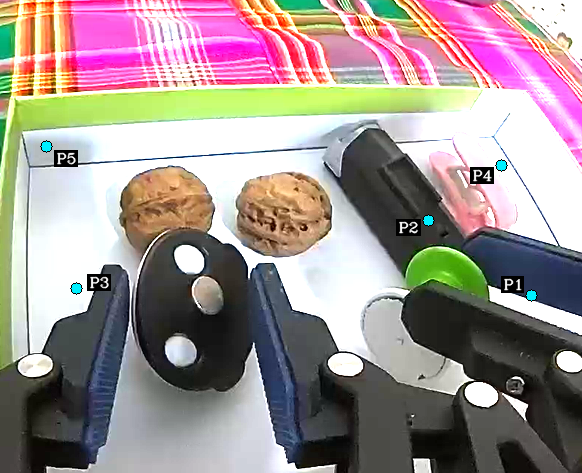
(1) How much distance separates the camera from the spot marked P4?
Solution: roughly 22.9 cm
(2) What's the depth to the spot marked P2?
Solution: roughly 16.3 cm
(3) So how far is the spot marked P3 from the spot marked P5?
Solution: roughly 5.2 cm
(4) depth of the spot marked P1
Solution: roughly 13.3 cm
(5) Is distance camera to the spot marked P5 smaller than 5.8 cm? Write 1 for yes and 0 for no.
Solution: 0
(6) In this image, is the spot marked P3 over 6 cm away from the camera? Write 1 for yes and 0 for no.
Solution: 1
